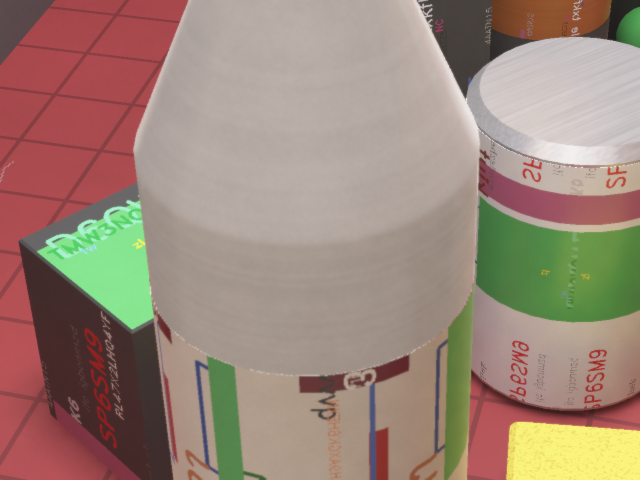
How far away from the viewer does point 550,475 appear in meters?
0.475

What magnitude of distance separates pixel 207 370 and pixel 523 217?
0.175 m

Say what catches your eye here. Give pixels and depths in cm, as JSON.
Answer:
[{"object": "can", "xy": [558, 223], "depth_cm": 48.5}]

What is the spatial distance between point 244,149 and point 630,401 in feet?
0.892

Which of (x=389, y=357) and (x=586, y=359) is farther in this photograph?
(x=586, y=359)

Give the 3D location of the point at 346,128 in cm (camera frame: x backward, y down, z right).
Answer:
(-30.8, -2.2, 0.5)

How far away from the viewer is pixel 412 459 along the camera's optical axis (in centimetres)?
36.0

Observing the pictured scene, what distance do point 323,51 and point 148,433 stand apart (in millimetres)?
212

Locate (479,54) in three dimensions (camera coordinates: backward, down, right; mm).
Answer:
(-619, -74, 63)

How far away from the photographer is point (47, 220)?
635 mm

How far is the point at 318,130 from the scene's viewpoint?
1.006ft

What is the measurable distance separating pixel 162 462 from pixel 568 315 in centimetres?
13.9

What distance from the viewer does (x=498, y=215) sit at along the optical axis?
0.497 meters

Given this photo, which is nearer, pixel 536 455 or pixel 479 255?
pixel 536 455

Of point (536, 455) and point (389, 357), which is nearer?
point (389, 357)

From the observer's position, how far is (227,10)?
306mm

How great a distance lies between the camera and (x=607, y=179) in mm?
473

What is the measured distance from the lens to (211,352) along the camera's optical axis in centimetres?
33.9
